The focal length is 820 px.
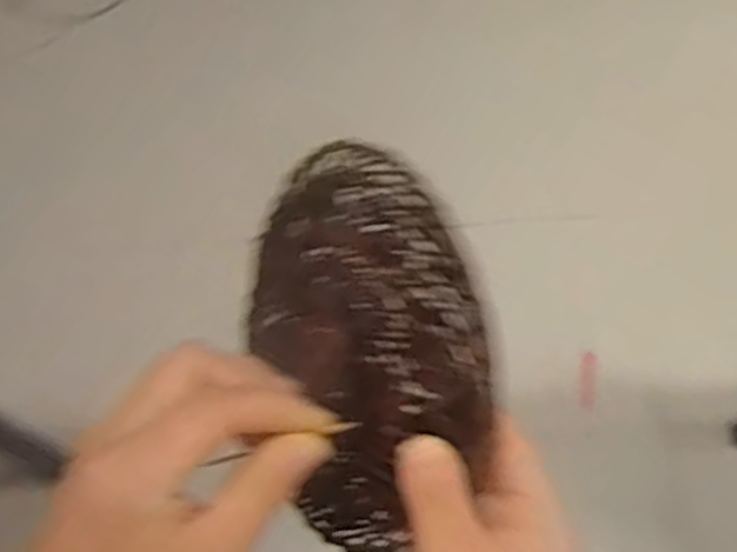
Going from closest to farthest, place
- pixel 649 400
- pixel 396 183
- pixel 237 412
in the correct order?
1. pixel 237 412
2. pixel 396 183
3. pixel 649 400

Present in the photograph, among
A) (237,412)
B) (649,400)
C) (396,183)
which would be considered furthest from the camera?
(649,400)

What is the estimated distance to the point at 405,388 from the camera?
30.7 centimetres

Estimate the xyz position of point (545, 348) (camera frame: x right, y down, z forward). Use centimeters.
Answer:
(31.3, 12.9, 144.0)

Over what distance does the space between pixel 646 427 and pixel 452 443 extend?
1214mm

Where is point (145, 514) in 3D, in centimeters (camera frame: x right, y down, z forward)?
(-7.2, 7.7, 26.4)

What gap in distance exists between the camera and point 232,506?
0.931 feet

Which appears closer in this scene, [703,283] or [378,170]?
[378,170]

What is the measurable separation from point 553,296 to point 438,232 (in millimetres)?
1178

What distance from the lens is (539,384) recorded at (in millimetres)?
1445

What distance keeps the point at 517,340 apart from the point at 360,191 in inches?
45.75

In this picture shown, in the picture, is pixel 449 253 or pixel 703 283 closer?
pixel 449 253

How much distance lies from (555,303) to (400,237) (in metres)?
1.17

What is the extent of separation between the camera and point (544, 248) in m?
1.46

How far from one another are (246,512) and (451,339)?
9.4 centimetres

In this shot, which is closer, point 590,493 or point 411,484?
point 411,484

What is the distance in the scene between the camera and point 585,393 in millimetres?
1430

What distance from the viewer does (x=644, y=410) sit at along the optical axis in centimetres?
140.9

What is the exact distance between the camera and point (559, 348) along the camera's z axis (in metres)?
1.44

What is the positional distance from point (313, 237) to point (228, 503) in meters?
0.12

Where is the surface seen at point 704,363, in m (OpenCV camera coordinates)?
(0.574, 0.149, 1.384)

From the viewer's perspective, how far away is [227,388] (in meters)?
0.29

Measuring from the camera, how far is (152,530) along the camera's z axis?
26.6 cm
